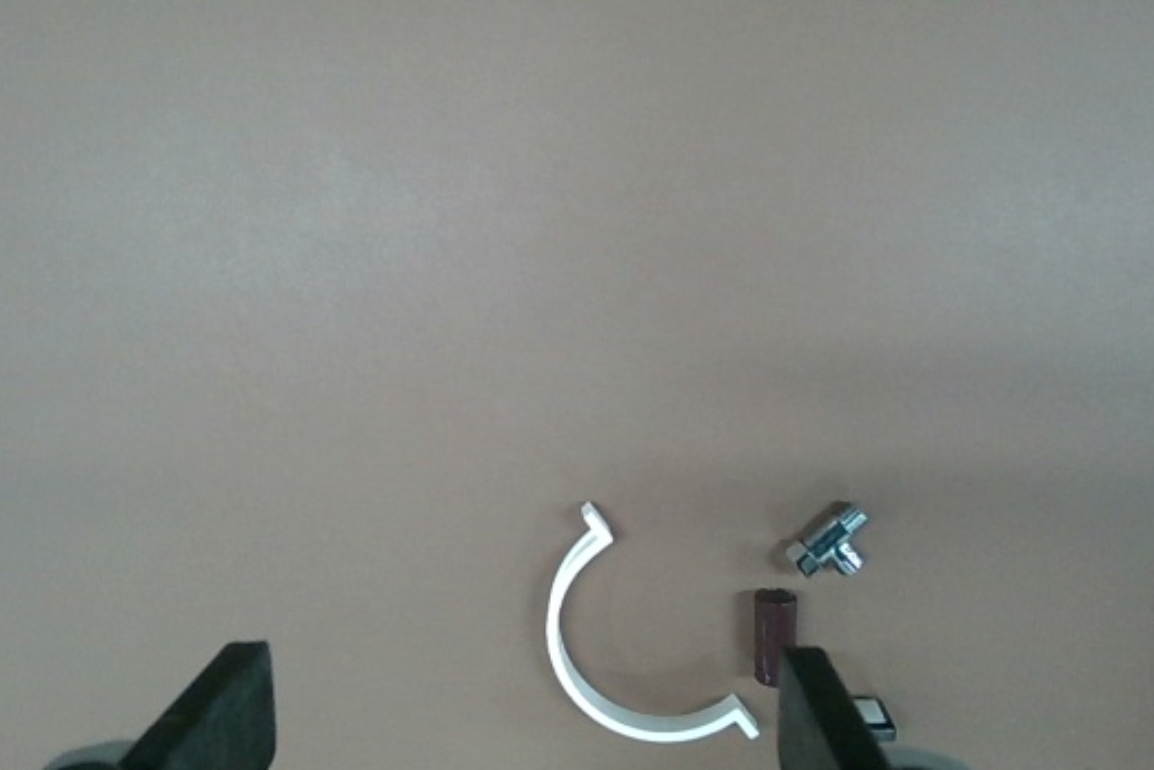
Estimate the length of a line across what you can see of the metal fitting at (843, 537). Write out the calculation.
Actual size ≈ 5.9 cm
Edges: (805, 576), (866, 515)
Apparent size = √((866 - 805)² + (576 - 515)²) = 86 px
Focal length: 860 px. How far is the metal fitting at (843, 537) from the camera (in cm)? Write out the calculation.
Depth = focal length × actual size / apparent size = 860 × 5.9 / 86 = 59.0 cm
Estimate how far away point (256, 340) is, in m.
0.60
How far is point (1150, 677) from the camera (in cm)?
61.1
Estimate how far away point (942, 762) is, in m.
0.62
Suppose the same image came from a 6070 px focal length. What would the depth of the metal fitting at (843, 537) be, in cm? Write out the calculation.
Depth = focal length × actual size / apparent size = 6070 × 5.9 / 86 = 416.4 cm
